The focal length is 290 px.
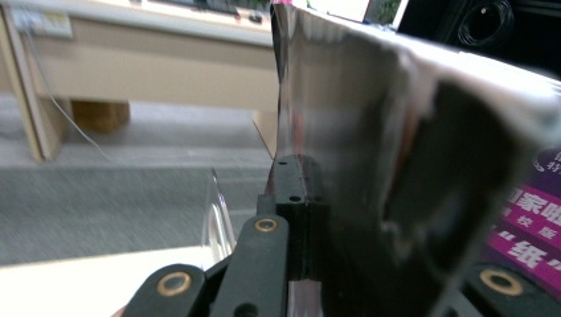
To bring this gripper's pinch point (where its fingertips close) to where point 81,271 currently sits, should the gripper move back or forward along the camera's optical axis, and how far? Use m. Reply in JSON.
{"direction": "forward", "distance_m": 0.177}

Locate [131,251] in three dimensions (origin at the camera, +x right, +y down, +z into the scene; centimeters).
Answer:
(-55.2, 34.6, 106.2)

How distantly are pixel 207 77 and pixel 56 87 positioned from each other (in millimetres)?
629

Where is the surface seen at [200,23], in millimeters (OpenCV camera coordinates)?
(-337, -577, 1211)

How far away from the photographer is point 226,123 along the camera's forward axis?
2.10 m

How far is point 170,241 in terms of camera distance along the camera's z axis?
1.14m

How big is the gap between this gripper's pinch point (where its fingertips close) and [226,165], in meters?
1.57

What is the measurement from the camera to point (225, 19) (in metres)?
1.33

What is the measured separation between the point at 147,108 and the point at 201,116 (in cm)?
37.1

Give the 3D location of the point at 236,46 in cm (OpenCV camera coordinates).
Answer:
(-20.3, -51.9, 132.5)

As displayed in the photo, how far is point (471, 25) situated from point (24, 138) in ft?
6.83

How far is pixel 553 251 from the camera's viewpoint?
140mm

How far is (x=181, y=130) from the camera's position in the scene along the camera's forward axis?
1.87 meters

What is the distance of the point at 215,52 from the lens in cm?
131.1

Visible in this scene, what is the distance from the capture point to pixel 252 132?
80.61 inches

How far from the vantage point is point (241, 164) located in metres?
1.69

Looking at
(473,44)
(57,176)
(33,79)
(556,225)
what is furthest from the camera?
(57,176)

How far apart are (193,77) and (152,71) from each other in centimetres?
17.8

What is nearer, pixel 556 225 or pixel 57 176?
pixel 556 225

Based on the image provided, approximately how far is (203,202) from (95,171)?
539mm

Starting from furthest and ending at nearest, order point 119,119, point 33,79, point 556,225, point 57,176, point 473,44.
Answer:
point 119,119
point 57,176
point 33,79
point 473,44
point 556,225

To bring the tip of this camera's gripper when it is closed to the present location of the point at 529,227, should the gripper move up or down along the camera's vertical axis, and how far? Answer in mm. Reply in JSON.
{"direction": "down", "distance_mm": 28}

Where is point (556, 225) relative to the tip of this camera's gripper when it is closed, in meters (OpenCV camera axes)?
(0.125, 0.025, 0.025)

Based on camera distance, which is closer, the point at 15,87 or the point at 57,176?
the point at 15,87

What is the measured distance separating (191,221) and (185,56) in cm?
73.6

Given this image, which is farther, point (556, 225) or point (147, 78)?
point (147, 78)

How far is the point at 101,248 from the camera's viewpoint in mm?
1040
